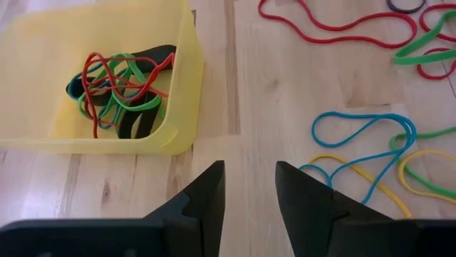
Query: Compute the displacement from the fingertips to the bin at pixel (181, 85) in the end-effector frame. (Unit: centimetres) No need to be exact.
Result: 5 to the left, 3 up and 7 forward
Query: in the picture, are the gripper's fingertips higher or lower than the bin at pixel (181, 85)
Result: lower
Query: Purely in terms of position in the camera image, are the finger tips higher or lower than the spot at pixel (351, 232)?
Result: higher
